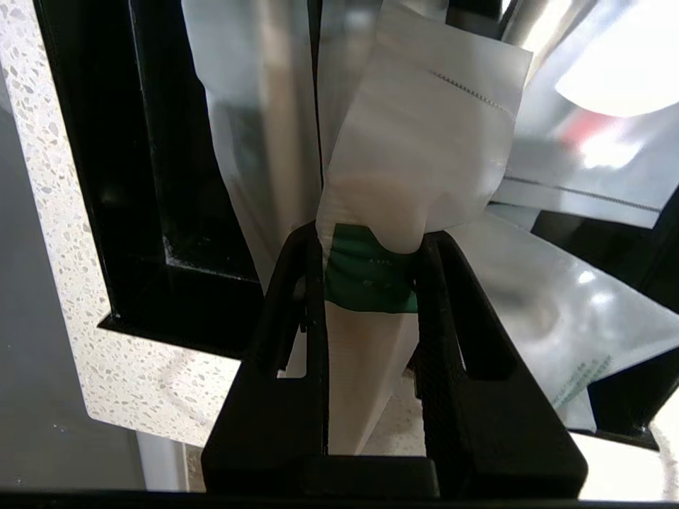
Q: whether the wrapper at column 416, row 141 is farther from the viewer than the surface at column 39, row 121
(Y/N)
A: N
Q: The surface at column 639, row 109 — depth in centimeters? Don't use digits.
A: thirteen centimetres
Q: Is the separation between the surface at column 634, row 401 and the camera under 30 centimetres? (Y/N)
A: Y
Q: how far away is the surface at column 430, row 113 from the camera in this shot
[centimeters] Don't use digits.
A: twelve centimetres
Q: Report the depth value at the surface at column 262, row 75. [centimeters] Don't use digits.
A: fifteen centimetres
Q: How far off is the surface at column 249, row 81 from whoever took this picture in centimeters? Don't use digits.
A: fifteen centimetres
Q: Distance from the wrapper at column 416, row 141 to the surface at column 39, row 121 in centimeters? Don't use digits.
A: seventeen centimetres
